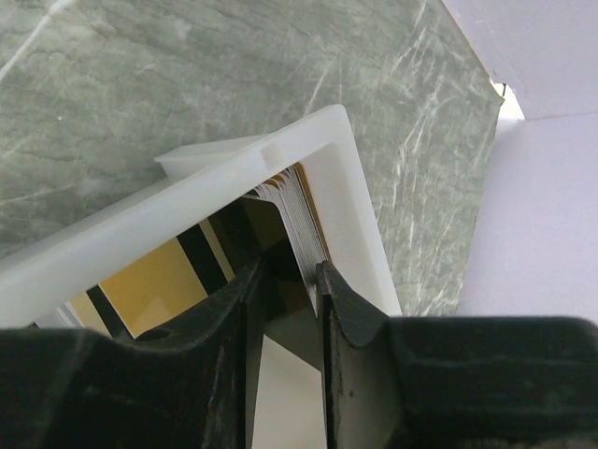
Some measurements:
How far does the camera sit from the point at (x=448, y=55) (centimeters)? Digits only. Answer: 31
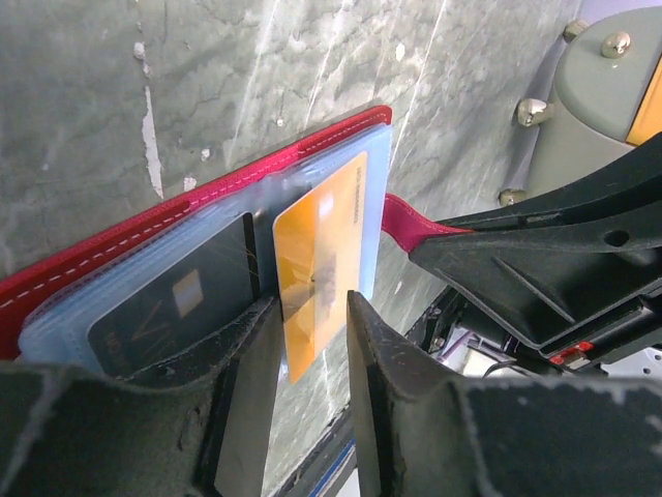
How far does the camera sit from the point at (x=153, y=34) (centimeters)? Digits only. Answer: 8
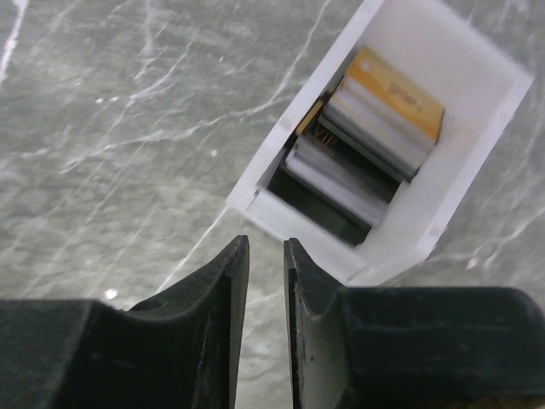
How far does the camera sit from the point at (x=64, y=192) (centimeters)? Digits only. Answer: 25
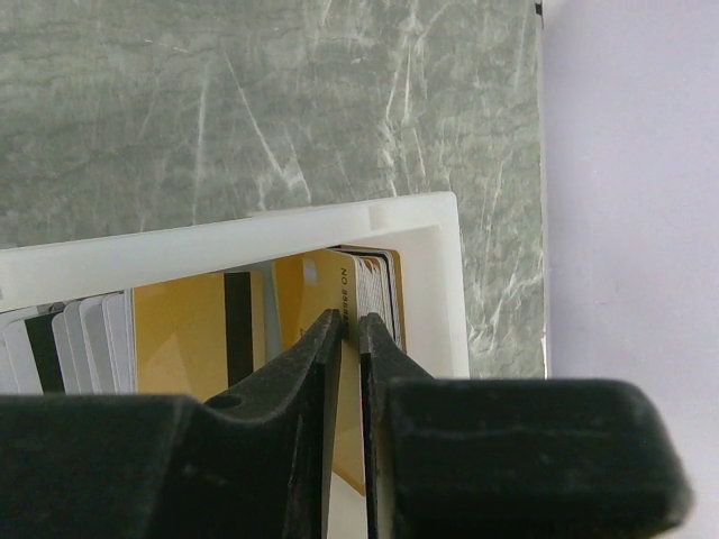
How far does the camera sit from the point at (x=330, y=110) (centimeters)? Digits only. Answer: 21
